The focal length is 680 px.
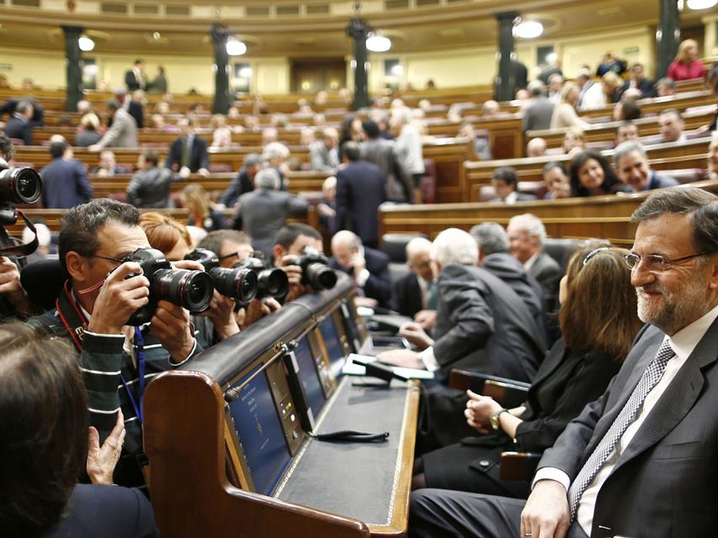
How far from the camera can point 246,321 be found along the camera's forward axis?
2373 mm

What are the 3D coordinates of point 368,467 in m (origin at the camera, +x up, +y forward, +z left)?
(-0.48, 1.62, -0.02)

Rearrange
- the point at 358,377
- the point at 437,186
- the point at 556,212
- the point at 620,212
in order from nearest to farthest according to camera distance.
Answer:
1. the point at 358,377
2. the point at 620,212
3. the point at 556,212
4. the point at 437,186

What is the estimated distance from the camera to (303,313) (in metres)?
2.11

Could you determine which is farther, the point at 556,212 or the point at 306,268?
the point at 556,212

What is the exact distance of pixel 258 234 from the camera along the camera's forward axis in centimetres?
496

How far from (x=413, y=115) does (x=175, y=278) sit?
7591mm

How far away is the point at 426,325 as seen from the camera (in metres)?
3.62

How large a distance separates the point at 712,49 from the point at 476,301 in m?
11.9

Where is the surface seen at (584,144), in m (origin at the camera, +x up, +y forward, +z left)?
(1.09, 5.97, -1.99)

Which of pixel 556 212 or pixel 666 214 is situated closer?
pixel 666 214

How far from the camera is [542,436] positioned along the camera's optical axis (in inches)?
71.8

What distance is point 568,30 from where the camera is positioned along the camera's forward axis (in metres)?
13.1

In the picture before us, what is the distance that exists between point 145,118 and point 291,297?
10.0m

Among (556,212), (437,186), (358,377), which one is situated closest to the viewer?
(358,377)

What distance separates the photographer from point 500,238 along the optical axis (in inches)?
133

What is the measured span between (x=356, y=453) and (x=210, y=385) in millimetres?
637

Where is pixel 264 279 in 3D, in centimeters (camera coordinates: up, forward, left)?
(-3, 195, 27)

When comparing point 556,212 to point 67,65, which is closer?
point 556,212

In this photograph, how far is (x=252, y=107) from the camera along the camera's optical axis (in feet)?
41.1

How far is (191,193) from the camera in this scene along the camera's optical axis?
5123 mm

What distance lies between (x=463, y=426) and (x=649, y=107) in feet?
20.3

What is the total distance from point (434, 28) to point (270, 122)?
4.34 meters
